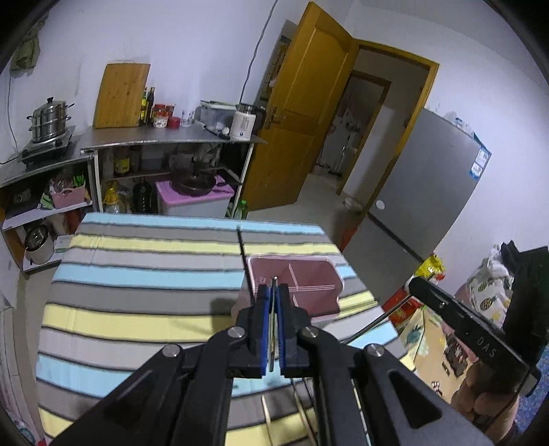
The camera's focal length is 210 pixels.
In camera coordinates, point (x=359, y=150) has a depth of 277.4 centimeters.
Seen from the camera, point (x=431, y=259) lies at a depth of 114.0 centimeters.
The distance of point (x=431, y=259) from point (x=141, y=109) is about 219.2 centimeters.
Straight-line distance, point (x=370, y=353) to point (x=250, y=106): 140.6 centimeters.
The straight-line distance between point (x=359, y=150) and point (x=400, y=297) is 232.1 centimeters.
